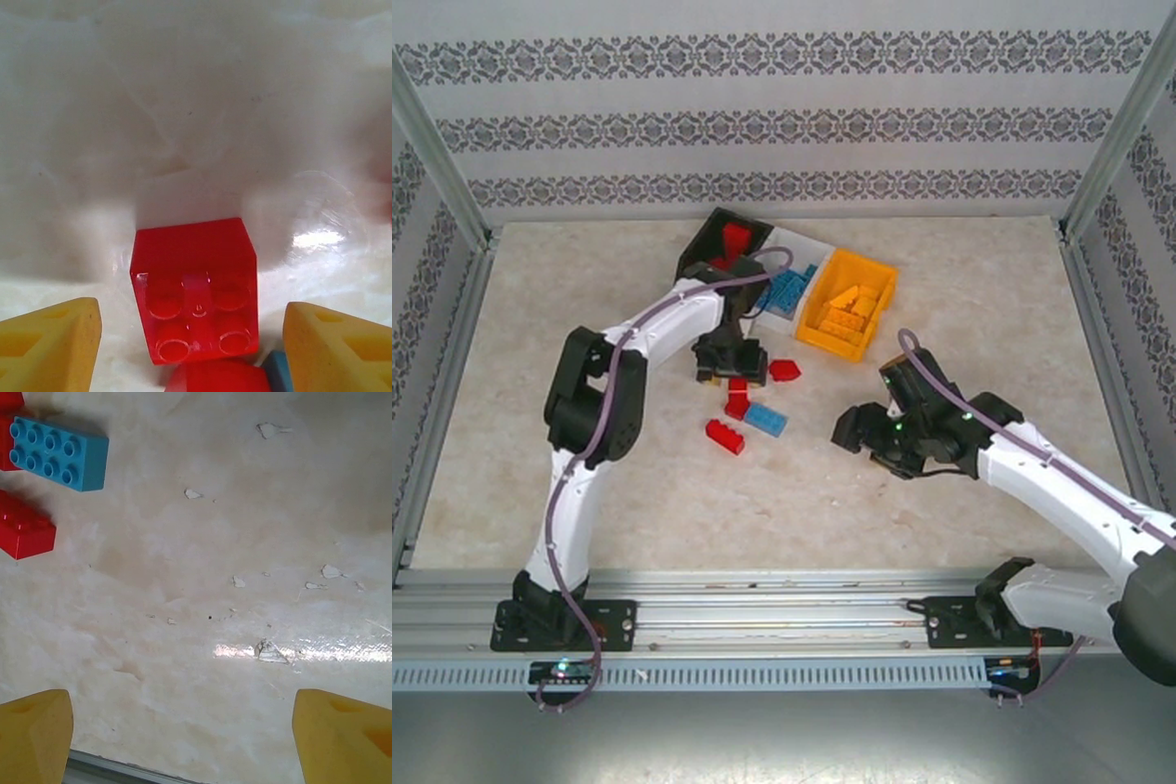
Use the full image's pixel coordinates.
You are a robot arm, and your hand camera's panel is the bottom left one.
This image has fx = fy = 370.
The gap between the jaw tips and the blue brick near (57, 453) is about 18 centimeters.
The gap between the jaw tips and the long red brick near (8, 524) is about 20 centimeters.
